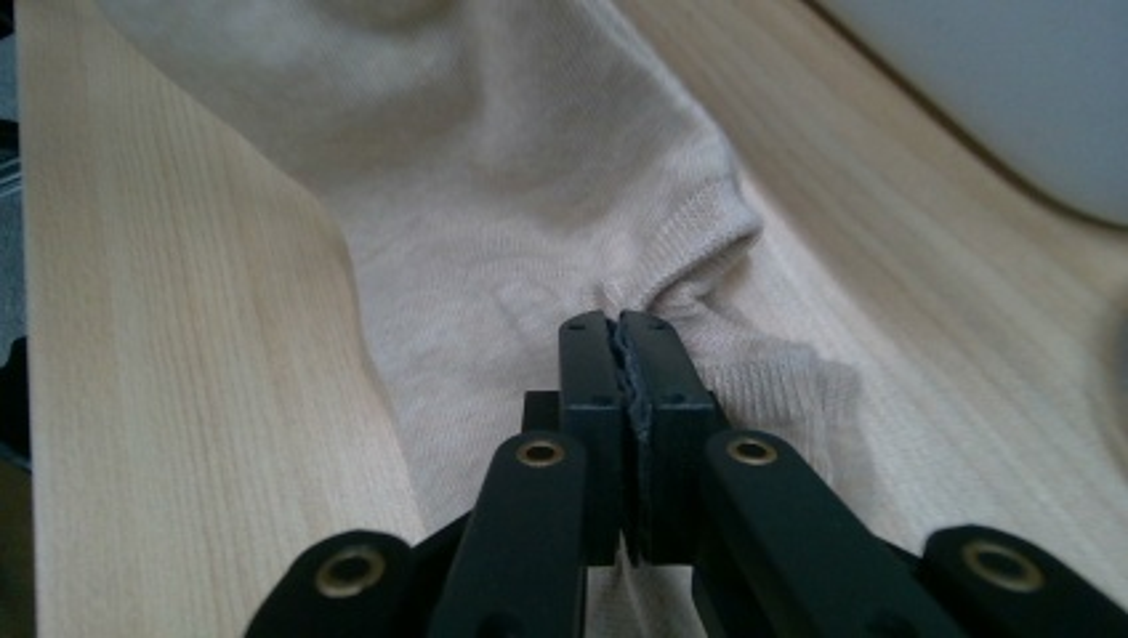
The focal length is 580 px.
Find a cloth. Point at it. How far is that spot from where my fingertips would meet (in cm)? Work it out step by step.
Where the fingertips would meet: at (608, 352), depth: about 11.2 cm
Cloth: at (512, 155), depth: about 11.4 cm
Ahead = object depth - fingertip depth = 11.4 - 11.2 = 0.2 cm
Right of the fingertips: about -1.9 cm
Down from the fingertips: about -3.9 cm
Distance = sqrt(ahead^2 + right^2 + down^2) = sqrt(0.2^2 + (-1.9)^2 + (-3.9)^2) = 4.3 cm
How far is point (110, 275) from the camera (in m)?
0.150
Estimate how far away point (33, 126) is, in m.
0.179
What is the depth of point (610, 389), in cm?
7.2
